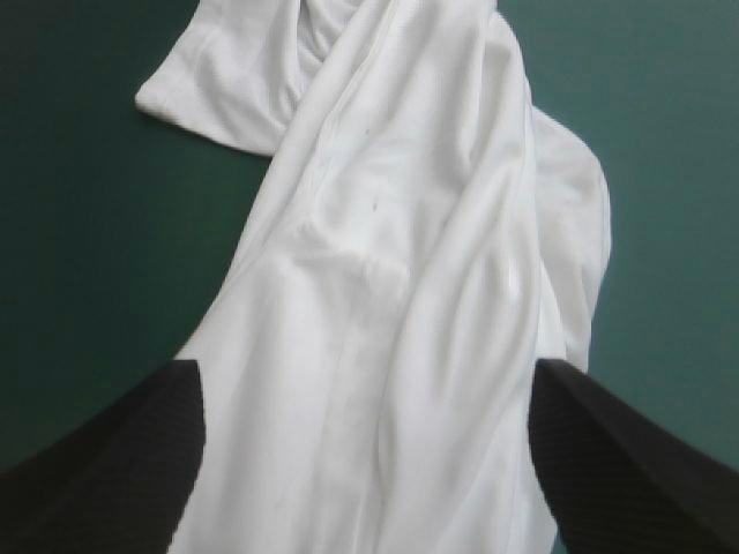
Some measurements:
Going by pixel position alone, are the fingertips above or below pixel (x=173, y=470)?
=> above
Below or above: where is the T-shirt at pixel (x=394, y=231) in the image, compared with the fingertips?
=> above
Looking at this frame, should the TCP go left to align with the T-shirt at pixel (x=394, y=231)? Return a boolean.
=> false
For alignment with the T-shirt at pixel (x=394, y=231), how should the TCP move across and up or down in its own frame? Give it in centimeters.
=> 1.5 cm right; 2.4 cm down
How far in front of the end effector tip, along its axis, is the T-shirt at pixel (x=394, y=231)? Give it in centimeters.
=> 17.7 cm
